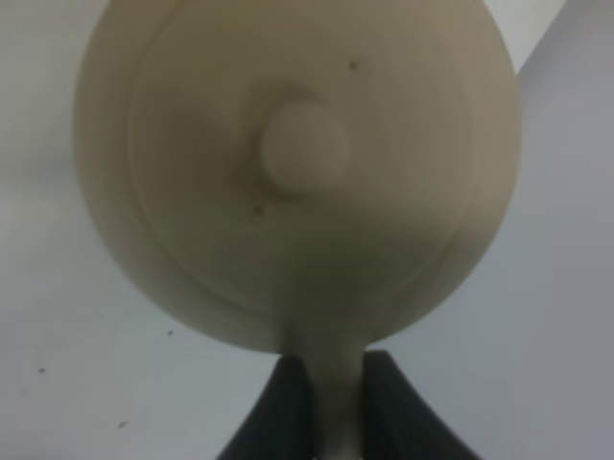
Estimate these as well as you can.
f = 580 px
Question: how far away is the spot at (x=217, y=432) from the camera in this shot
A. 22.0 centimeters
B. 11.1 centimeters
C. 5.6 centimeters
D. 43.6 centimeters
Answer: D. 43.6 centimeters

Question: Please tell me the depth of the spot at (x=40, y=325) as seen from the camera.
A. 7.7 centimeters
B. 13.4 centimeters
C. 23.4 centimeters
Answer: C. 23.4 centimeters

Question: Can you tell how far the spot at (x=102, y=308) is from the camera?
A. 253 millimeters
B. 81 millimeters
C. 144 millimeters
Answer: A. 253 millimeters

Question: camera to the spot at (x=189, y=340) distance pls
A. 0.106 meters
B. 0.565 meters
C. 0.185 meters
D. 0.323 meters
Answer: D. 0.323 meters

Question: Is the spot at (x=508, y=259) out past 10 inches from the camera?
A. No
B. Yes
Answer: B. Yes

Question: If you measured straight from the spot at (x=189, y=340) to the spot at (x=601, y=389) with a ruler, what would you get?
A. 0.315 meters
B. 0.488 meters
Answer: A. 0.315 meters

